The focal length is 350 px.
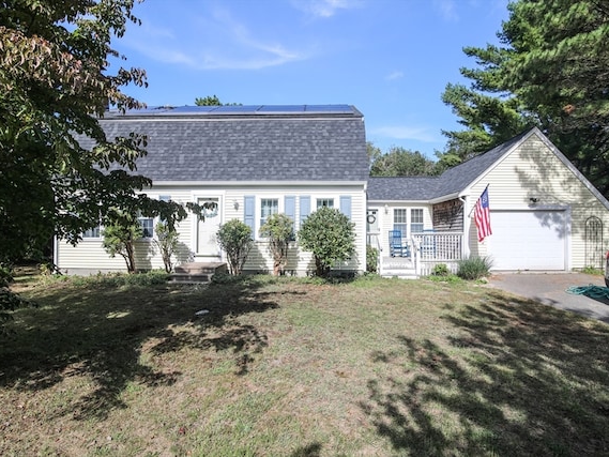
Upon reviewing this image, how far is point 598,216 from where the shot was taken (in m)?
12.8

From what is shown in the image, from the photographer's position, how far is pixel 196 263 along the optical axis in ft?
37.4

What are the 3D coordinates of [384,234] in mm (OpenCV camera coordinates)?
(3858, 305, 16963)

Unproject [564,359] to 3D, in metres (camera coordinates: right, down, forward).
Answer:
(3.61, 1.81, 4.89)

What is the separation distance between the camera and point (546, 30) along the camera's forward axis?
10191 millimetres

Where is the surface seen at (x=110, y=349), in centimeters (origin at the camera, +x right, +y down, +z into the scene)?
(-282, 176, 515)

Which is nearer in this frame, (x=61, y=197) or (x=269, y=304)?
(x=61, y=197)

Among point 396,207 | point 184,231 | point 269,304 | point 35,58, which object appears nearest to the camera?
point 35,58

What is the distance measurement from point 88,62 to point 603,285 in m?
12.9

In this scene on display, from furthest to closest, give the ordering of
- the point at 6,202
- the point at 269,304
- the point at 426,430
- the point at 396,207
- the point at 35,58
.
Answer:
the point at 396,207
the point at 269,304
the point at 6,202
the point at 426,430
the point at 35,58

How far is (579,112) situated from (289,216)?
1083 centimetres

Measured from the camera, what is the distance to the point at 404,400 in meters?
3.75

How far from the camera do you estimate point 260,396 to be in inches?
152

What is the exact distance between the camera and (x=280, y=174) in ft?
40.1

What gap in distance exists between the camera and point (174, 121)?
14.6 m

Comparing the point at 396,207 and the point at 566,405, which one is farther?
the point at 396,207

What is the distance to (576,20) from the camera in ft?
30.7

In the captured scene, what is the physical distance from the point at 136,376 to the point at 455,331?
502cm

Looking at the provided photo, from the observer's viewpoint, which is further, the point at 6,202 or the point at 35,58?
the point at 6,202

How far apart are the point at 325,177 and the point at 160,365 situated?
28.1ft

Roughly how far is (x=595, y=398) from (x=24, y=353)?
7.18m

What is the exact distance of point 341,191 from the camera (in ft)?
39.4

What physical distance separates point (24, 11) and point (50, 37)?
1.12 ft
